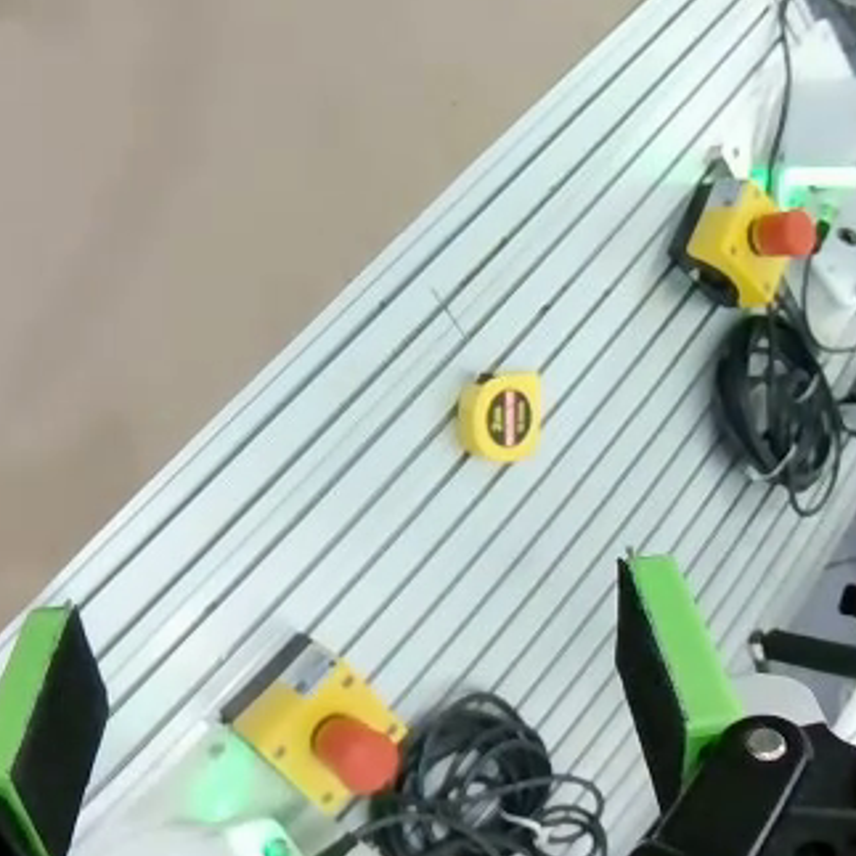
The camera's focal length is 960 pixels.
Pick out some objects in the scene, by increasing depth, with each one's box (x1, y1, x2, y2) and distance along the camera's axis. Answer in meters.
yellow tape measure: [458, 374, 543, 464]; 0.637 m
black object: [713, 307, 845, 517]; 0.772 m

